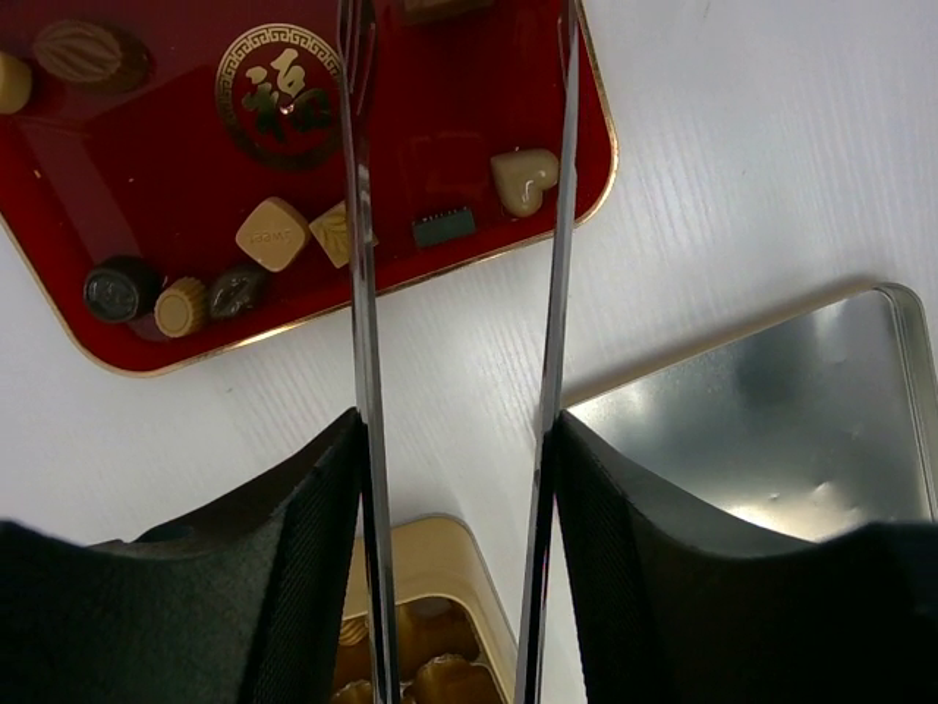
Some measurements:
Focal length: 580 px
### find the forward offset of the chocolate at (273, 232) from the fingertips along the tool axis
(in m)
0.110m

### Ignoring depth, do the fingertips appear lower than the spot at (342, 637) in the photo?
no

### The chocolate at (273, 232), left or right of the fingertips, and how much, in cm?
left: 7.7cm

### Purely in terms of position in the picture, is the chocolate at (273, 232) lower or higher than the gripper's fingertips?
higher

